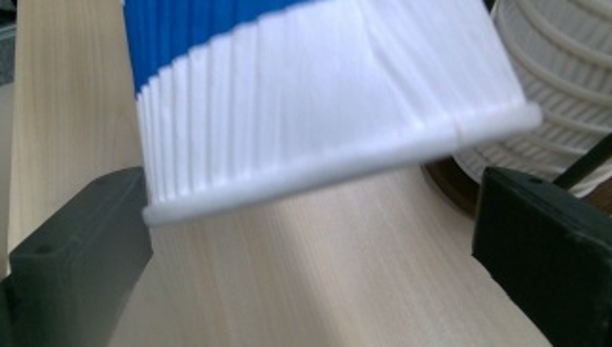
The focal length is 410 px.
the depth at the spot at pixel (306, 300) in millimeters? Leave out the unit.
201
distance from camera to the spot at pixel (321, 192) in millimeters? Leave out the unit.
227
Who's farther from the camera here, the spot at pixel (582, 78) or the spot at pixel (414, 296)?
spot at pixel (414, 296)
